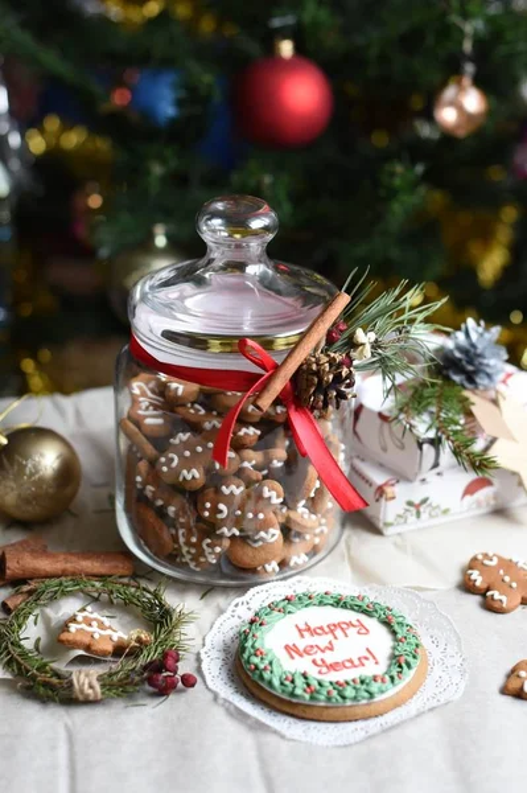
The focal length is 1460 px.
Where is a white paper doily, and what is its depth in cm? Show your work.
Pixel: (338, 732)
Endpoints: (201, 661), (465, 661)
Span in pixels = 465 − 201 = 264 px
Physical span ≈ 13.9 cm
Depth = focal length × physical span / span in pixels = 1460 × 13.9 / 264 = 76.9 cm
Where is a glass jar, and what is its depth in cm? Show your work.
Pixel: (193, 413)
Endpoints: (219, 198), (219, 582)
Span in pixels = 582 − 198 = 384 px
Physical span ≈ 21.3 cm
Depth = focal length × physical span / span in pixels = 1460 × 21.3 / 384 = 81.0 cm
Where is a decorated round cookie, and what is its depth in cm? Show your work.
Pixel: (330, 656)
Endpoints: (239, 649), (427, 664)
Span in pixels = √((427 − 239)² + (664 − 649)²) = 189 px
Physical span ≈ 9.7 cm
Depth = focal length × physical span / span in pixels = 1460 × 9.7 / 189 = 74.9 cm
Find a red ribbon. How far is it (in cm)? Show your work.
Pixel: (254, 386)
Endpoints: (132, 336), (365, 502)
Span in pixels = √((365 − 132)² + (502 − 336)²) = 286 px
Physical span ≈ 15.4 cm
Depth = focal length × physical span / span in pixels = 1460 × 15.4 / 286 = 78.6 cm
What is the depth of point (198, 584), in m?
0.836
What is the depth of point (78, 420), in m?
1.030
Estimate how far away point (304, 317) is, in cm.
80.5
